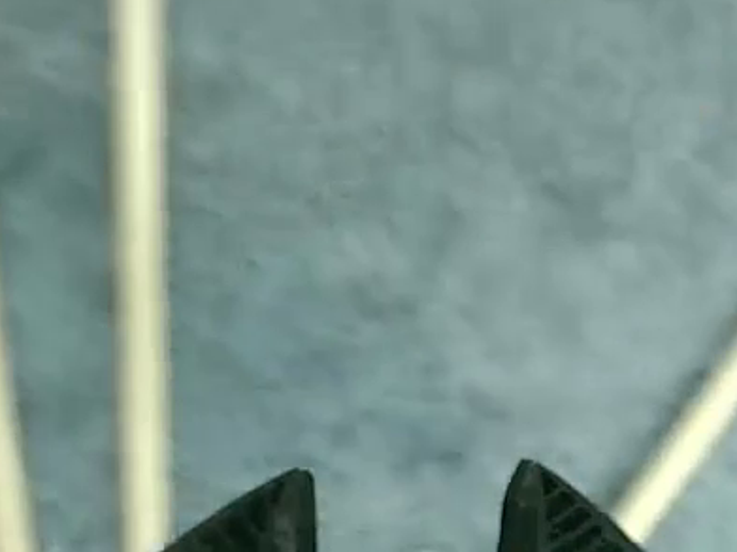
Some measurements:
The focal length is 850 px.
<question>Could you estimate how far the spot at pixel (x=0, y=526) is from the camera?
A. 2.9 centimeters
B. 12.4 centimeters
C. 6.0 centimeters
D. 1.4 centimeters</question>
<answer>B</answer>
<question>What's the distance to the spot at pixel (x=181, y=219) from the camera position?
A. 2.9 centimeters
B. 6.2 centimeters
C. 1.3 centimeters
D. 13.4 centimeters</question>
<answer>D</answer>
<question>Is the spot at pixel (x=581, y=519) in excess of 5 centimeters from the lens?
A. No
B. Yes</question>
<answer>B</answer>
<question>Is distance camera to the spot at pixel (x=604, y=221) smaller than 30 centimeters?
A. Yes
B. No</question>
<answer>A</answer>
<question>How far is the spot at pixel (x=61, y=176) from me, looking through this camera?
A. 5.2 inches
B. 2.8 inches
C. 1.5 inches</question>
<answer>A</answer>
